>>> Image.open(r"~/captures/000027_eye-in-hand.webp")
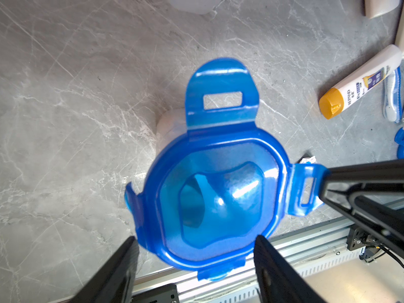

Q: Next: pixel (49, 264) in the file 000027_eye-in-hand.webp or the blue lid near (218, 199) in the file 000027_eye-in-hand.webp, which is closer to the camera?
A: the blue lid near (218, 199) in the file 000027_eye-in-hand.webp
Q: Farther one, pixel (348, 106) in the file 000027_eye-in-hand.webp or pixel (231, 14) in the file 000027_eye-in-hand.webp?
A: pixel (348, 106) in the file 000027_eye-in-hand.webp
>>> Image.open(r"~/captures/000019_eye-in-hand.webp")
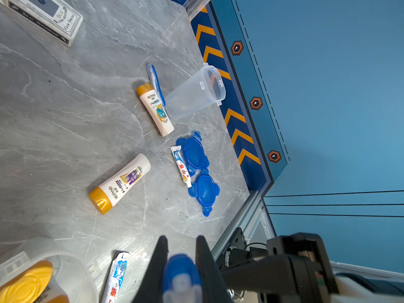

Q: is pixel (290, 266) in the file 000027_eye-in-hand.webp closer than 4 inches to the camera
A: yes
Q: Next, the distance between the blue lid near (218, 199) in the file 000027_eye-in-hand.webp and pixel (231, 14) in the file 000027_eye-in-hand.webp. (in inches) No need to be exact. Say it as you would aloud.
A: eight inches
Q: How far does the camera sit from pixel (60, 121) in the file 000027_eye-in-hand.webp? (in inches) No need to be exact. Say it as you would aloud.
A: seven inches
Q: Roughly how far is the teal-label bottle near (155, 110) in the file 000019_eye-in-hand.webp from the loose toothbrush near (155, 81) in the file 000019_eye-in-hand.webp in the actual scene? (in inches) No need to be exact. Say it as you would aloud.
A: three inches
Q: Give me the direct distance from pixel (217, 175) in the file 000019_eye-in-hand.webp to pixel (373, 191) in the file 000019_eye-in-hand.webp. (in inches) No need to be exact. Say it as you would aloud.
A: eighteen inches
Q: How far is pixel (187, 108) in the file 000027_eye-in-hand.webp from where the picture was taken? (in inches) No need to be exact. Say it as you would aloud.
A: three inches
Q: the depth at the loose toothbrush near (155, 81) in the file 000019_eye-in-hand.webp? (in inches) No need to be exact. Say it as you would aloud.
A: sixteen inches
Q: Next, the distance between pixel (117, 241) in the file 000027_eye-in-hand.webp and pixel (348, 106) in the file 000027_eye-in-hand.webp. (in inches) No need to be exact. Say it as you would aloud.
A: fifteen inches
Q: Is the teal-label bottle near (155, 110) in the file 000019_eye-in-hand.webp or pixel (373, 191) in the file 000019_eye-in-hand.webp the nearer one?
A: the teal-label bottle near (155, 110) in the file 000019_eye-in-hand.webp
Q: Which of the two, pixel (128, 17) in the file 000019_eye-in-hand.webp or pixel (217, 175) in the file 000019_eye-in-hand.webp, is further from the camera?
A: pixel (217, 175) in the file 000019_eye-in-hand.webp
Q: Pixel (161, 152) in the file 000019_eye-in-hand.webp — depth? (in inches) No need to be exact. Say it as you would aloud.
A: sixteen inches
